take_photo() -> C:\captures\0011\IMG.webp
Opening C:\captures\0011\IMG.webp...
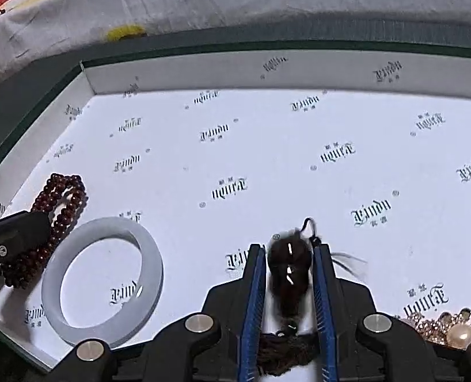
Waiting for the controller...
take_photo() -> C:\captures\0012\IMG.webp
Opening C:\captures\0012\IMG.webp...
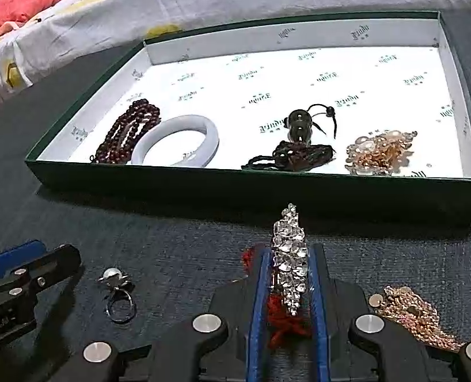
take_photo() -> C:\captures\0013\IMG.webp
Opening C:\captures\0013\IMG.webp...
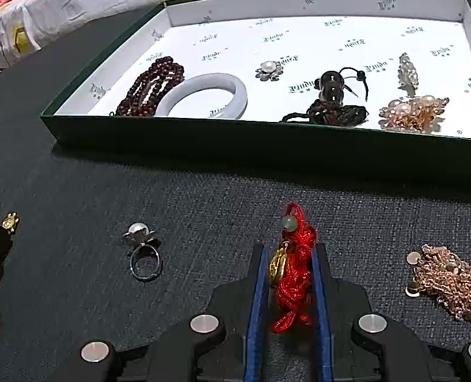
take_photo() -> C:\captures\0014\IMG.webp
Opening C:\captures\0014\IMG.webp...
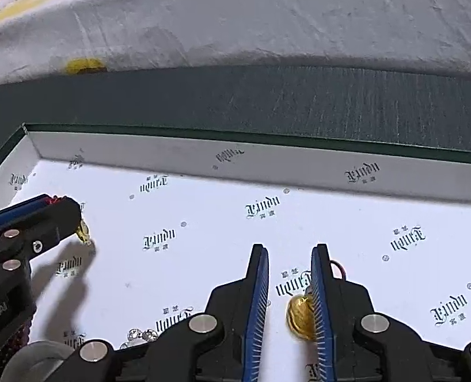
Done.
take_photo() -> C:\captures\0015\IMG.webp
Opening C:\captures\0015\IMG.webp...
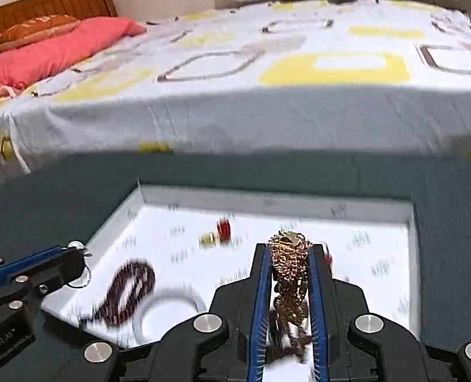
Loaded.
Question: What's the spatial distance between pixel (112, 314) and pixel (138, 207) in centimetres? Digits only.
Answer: 17

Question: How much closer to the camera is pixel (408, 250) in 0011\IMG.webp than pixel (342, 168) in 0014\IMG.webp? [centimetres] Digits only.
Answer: 4

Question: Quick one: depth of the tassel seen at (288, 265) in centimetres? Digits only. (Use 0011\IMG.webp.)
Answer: 12

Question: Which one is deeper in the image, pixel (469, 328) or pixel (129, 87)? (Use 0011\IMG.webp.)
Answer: pixel (129, 87)

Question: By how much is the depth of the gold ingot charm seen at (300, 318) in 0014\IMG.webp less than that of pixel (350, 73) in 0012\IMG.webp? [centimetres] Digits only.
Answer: 13

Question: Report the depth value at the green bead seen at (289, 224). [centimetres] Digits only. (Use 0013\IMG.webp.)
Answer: 13

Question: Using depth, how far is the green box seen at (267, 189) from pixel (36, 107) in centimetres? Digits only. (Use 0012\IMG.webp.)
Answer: 46

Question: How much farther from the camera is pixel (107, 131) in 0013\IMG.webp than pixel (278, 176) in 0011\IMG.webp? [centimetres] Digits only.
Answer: 5

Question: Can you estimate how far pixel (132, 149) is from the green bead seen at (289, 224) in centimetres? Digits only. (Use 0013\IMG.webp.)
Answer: 15

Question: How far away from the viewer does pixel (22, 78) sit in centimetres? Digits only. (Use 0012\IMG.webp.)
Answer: 80

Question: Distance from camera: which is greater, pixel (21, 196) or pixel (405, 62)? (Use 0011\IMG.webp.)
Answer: pixel (21, 196)

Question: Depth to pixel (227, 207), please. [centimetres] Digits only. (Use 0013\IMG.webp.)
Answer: 19

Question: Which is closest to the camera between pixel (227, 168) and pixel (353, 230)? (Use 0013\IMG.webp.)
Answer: pixel (353, 230)

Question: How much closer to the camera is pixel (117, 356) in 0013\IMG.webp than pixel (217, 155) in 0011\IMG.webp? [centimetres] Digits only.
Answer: 13

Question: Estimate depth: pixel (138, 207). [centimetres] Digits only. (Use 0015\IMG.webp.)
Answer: 44

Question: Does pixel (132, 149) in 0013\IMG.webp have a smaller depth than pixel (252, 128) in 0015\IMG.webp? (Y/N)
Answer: Y.

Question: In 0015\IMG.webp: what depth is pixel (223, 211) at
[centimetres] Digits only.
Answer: 41

